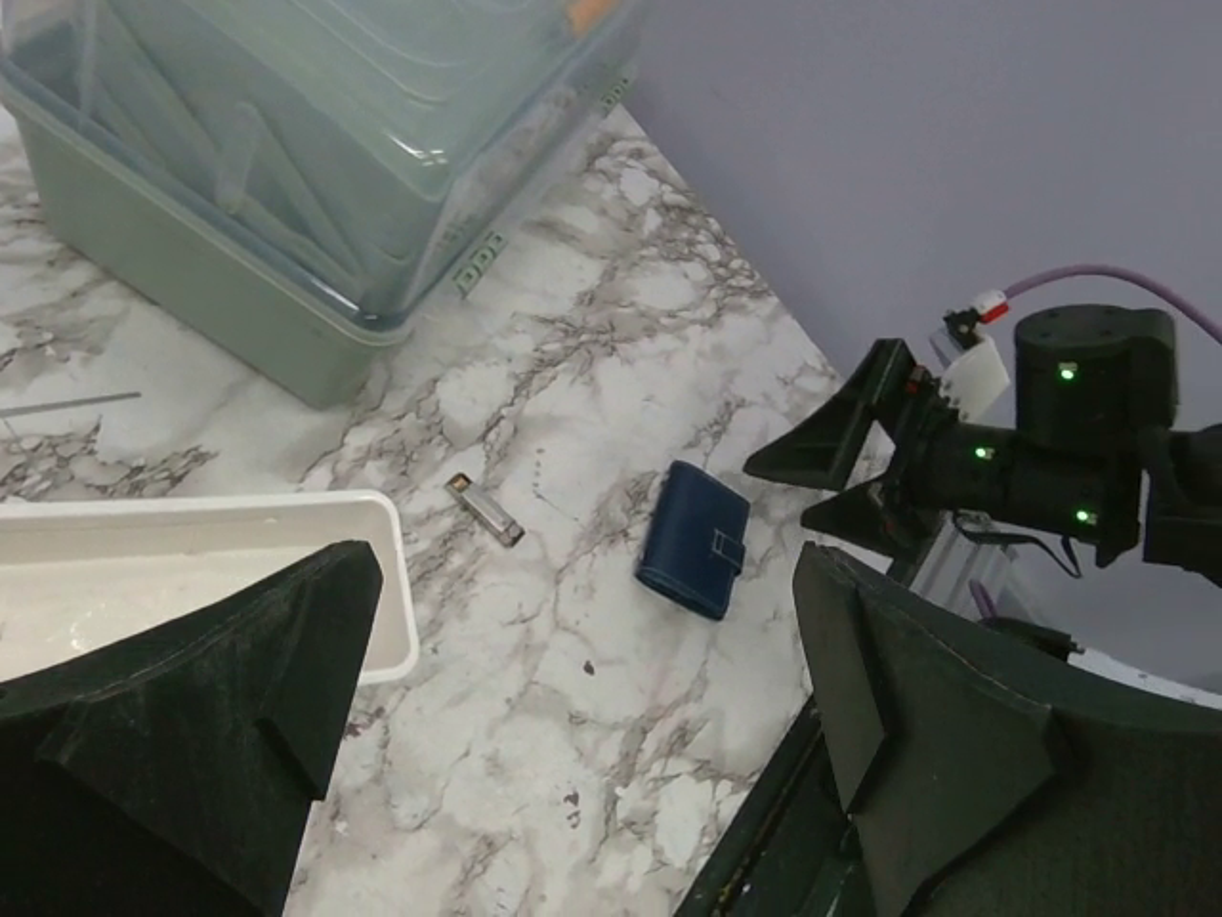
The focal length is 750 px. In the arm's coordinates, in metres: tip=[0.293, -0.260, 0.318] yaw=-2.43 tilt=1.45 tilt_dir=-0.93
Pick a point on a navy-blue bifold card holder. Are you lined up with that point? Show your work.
Navy-blue bifold card holder: at (694, 553)
Spot straight below the gripper: (293, 782)
Error right in the image: about 0.235 m
Error up in the image: about 0.173 m
Image right, in the arm's axes = (cos(yaw), sin(yaw)) = (cos(-2.43), sin(-2.43)) = (-0.757, -0.653)
Image up, in the arm's axes = (-sin(yaw), cos(yaw)) = (0.653, -0.757)
Move = error right * image right + error up * image up = 0.235 * (-0.757, -0.653) + 0.173 * (0.653, -0.757) = (-0.065, -0.284) m
Goal = tip + move = (0.293, -0.260) + (-0.065, -0.284) = (0.228, -0.544) m
Length of the move = sqrt((-0.065)^2 + (-0.284)^2) = 0.291 m
Lined up (within 0.02 m)? 0.291 >= 0.02, so no
